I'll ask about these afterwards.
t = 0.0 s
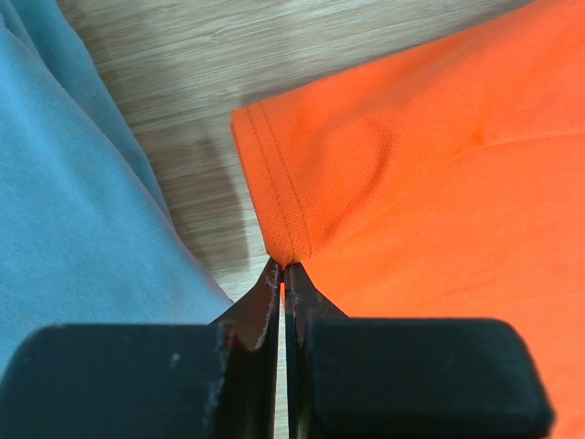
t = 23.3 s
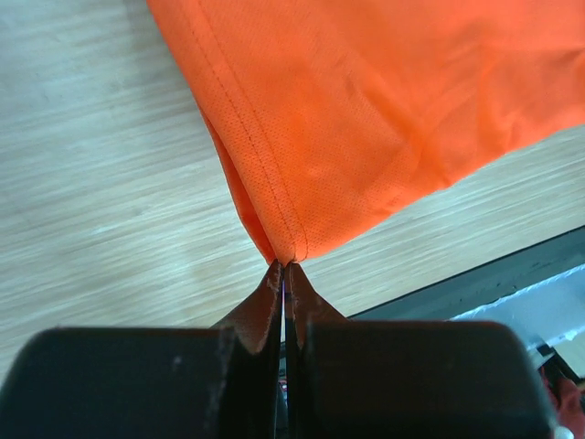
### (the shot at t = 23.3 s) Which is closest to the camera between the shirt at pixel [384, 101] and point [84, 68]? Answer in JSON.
{"estimate": "point [84, 68]"}

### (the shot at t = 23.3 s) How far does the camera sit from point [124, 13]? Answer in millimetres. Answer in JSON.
{"estimate_mm": 133}

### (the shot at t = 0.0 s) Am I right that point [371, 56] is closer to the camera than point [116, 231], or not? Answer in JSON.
{"estimate": false}

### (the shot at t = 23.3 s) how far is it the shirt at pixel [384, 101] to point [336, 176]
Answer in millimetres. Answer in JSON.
{"estimate_mm": 48}

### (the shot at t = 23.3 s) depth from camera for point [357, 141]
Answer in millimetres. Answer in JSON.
{"estimate_mm": 197}

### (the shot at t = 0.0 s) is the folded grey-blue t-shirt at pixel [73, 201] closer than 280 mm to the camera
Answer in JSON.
{"estimate": true}

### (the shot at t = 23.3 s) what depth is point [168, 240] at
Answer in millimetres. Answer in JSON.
{"estimate_mm": 219}

